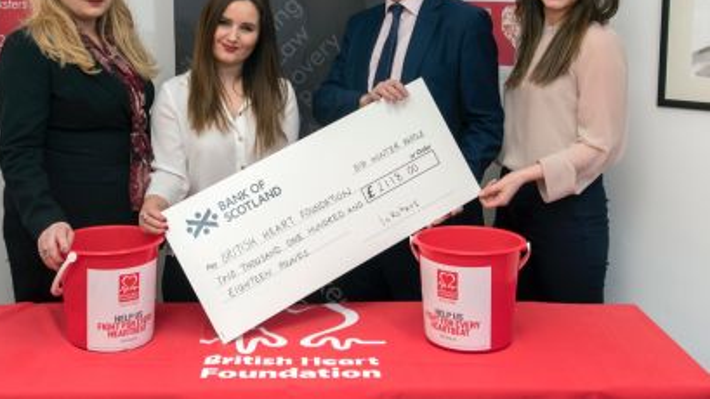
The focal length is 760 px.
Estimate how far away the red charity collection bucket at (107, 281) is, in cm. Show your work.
Endpoints: (107, 225), (107, 352)
Actual size ~ 24.1 cm
Apparent size = 352 - 225 = 127 px
Distance from the camera = focal length * actual size / apparent size = 760 * 24.1 / 127 = 144.2 cm
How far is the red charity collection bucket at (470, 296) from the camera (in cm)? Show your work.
Endpoints: (470, 226), (470, 352)
Actual size ~ 23.7 cm
Apparent size = 352 - 226 = 126 px
Distance from the camera = focal length * actual size / apparent size = 760 * 23.7 / 126 = 143.0 cm
